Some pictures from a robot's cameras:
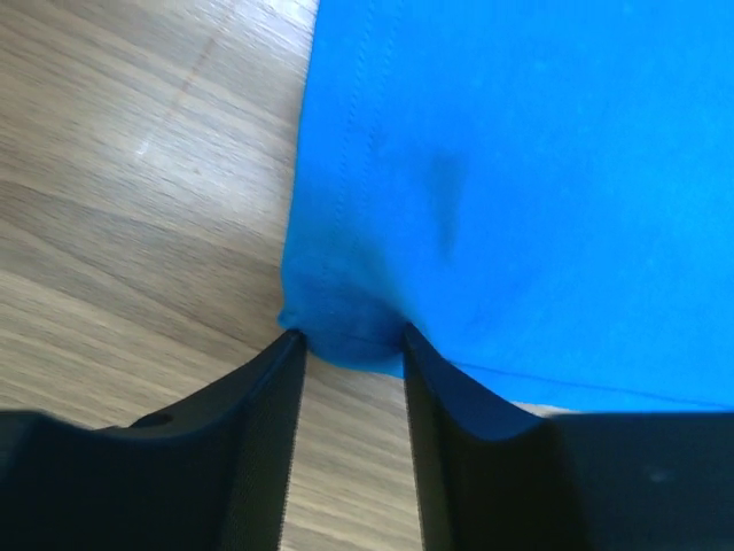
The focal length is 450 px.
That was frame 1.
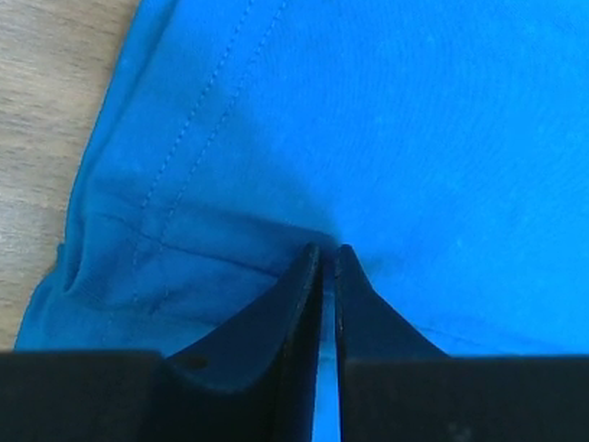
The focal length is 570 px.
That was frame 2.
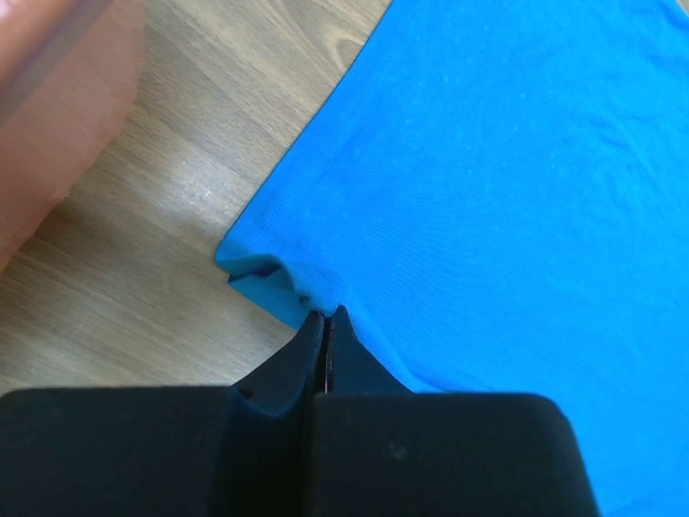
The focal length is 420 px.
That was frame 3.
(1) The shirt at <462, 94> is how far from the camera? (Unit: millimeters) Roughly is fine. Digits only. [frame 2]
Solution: 148
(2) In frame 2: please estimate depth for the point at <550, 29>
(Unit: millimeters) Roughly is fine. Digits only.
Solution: 146
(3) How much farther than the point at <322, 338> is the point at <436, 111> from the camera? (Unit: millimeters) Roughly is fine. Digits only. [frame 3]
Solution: 133
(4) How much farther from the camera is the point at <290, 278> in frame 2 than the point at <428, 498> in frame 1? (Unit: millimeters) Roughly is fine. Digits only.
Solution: 38
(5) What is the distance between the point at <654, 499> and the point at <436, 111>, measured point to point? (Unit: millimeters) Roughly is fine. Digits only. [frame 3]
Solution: 381
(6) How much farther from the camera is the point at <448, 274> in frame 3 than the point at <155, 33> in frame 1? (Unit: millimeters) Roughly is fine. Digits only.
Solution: 143
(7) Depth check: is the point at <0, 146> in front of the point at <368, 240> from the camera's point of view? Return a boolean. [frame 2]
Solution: true
